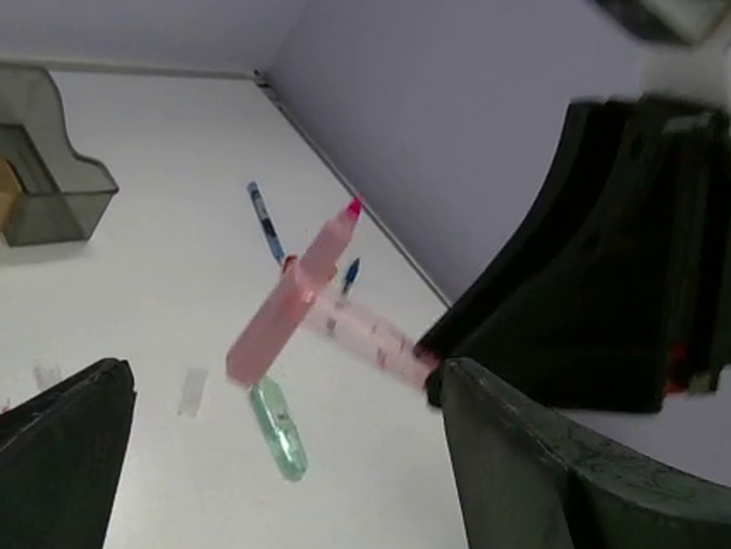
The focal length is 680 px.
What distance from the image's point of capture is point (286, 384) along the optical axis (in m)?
0.59

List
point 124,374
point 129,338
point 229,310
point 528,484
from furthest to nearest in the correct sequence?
point 229,310
point 129,338
point 124,374
point 528,484

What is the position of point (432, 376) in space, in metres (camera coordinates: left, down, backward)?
(-0.024, 0.037, -0.248)

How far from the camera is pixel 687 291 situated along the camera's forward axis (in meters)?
0.23

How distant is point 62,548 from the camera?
10.4cm

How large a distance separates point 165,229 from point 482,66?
1.442 ft

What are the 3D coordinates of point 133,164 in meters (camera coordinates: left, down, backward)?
(0.237, -0.112, -0.674)

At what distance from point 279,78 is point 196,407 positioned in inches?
24.88

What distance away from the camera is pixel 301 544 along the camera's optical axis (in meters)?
0.49

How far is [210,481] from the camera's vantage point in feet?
1.58

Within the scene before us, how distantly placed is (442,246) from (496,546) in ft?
2.65

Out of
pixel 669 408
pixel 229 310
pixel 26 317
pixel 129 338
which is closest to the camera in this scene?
pixel 26 317

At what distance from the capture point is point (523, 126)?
0.82 metres

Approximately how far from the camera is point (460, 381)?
132 mm

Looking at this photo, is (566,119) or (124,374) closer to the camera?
(124,374)

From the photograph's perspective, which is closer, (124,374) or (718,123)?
(124,374)

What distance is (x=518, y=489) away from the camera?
96 mm

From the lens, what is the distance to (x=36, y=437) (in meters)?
0.10

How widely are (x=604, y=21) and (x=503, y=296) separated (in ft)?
1.98

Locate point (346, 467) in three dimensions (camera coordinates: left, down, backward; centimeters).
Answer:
(1.7, 16.5, -57.2)

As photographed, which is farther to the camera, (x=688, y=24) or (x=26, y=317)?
(x=26, y=317)

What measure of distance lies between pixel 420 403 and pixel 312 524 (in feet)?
0.69

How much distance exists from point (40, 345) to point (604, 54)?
2.101ft
